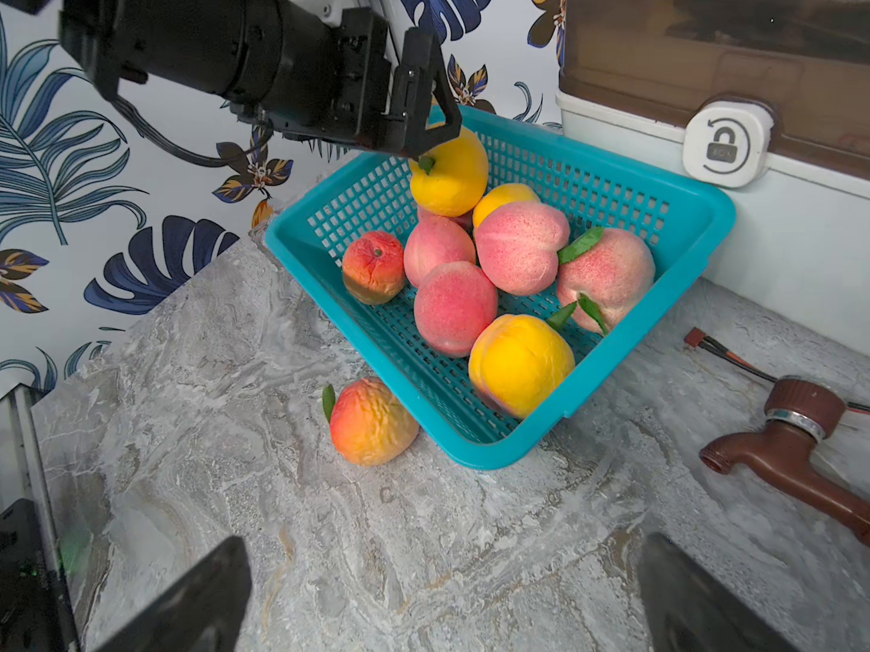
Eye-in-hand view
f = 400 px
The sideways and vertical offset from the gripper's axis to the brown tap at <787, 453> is 21.7 cm to the right and 9.1 cm down.
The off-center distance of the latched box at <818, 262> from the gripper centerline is 25.3 cm to the right.
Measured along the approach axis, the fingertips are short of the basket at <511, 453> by 10.6 cm.
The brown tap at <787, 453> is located 27.2 cm from the end effector's fingertips.
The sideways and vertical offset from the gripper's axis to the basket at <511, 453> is 3.3 cm to the right and 6.6 cm down.
